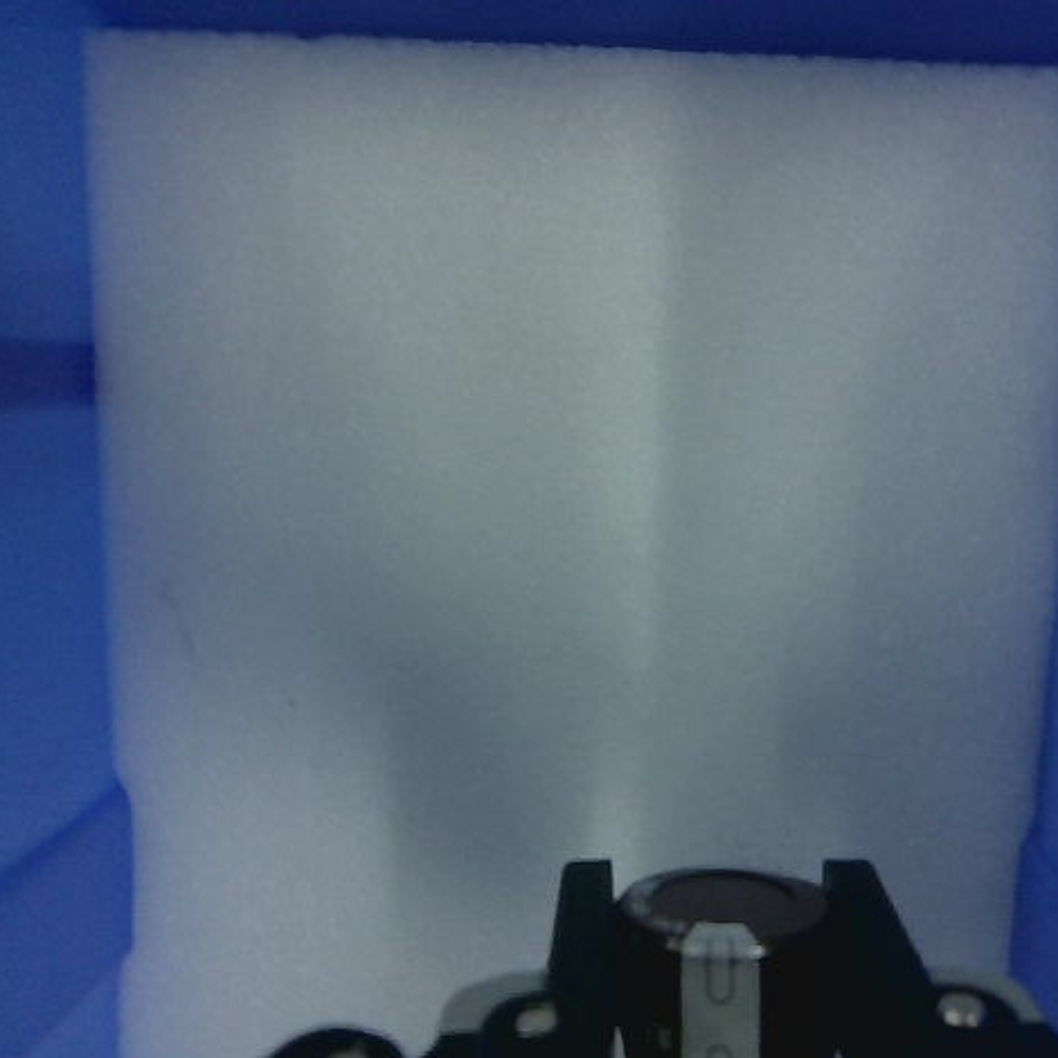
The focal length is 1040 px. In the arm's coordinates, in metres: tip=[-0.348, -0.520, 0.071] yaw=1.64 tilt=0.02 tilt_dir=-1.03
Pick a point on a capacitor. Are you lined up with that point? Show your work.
Capacitor: pixel (721, 964)
Going straight down, the gripper lands at: (718, 924)
Error right in the image ≈ -0.001 m
Error up in the image ≈ 0.012 m, after correcting for the viewing angle (in raw pixels, the point is below the landing spot)
Image right, in the arm's axes = (cos(yaw), sin(yaw)) = (cos(1.64), sin(1.64)) = (-0.069, 0.998)
Image up, in the arm's axes = (-sin(yaw), cos(yaw)) = (-0.998, -0.069)
Move = error right * image right + error up * image up = -0.001 * (-0.069, 0.998) + 0.012 * (-0.998, -0.069) = (-0.012, -0.002) m
Goal = tip + move = (-0.348, -0.520) + (-0.012, -0.002) = (-0.360, -0.522) m
Distance to move = sqrt((-0.012)^2 + (-0.002)^2) = 0.012 m
Lined up (within 0.02 m)? 0.012 < 0.02, so yes
